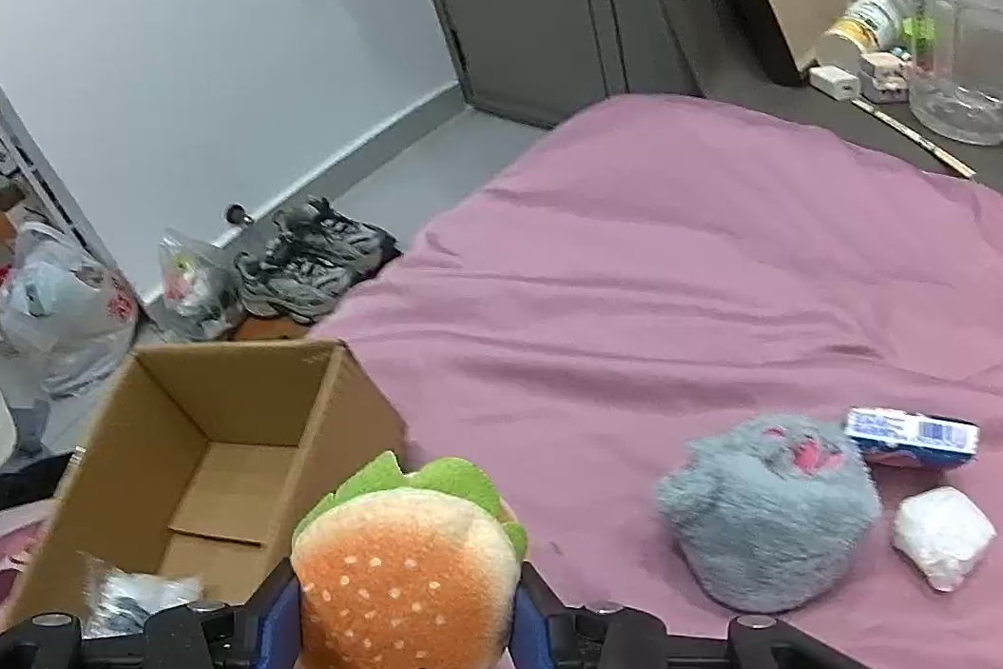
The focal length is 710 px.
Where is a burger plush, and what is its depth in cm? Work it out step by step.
Pixel: (406, 606)
Edge pixels: (294, 572), (515, 591)
Apparent size = √((515 - 294)² + (591 - 572)²) = 222 px
Physical size ≈ 3.9 cm
Distance from the camera = focal length · physical size / apparent size = 710 · 3.9 / 222 = 12.5 cm
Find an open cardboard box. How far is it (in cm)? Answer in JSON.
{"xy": [234, 434], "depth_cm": 45.6}
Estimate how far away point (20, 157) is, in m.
1.290
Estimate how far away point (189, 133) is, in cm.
127.0
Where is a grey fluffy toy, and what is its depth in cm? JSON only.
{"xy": [768, 520], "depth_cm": 26.3}
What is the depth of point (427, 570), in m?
0.117
